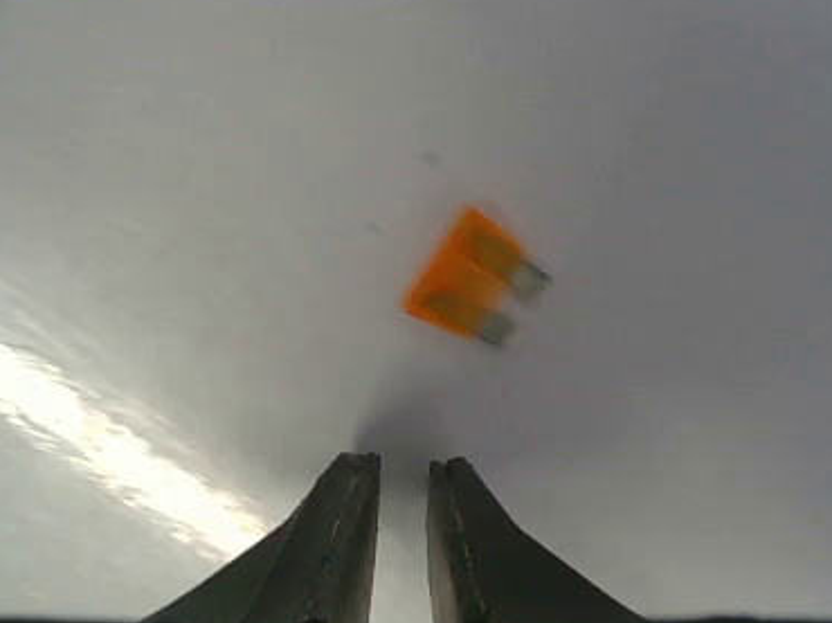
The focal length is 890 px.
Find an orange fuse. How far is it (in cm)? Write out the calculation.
Position in the image: (480, 262)
Endpoints: (450, 329), (513, 236)
Span in pixels = √((513 - 450)² + (329 - 236)²) = 112 px
Physical span ≈ 1.8 cm
Depth = focal length × physical span / span in pixels = 890 × 1.8 / 112 = 14.3 cm
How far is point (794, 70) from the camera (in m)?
0.134
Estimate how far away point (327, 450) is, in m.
0.150
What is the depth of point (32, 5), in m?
0.122
